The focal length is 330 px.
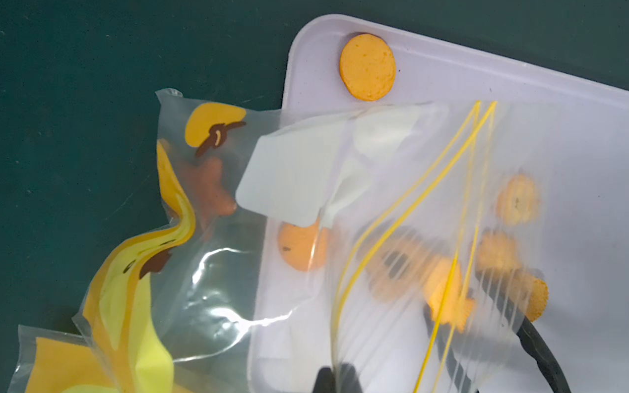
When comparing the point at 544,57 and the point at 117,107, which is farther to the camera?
the point at 544,57

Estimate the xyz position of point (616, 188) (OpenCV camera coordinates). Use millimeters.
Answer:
(263, -6, 274)

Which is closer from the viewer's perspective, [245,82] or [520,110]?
[245,82]

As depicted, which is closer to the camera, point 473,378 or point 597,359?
point 473,378

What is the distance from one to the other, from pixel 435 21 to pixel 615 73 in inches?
6.68

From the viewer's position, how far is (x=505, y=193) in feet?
0.826

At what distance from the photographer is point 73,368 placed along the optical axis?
8.70 inches

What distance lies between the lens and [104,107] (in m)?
0.223

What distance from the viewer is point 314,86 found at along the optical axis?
0.237 m

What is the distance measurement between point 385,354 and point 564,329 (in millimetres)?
165

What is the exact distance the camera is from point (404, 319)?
24.7 cm

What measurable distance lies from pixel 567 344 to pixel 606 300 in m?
0.052

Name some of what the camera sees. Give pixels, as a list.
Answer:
- dark brown star [215,189]
- clear resealable bag [404,224]

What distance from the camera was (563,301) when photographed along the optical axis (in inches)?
10.74

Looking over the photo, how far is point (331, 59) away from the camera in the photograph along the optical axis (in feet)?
0.780

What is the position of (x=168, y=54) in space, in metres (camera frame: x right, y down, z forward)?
(-0.094, -0.087, 0.226)

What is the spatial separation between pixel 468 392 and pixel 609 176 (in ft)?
0.688

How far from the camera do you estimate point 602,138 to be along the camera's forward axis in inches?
10.64
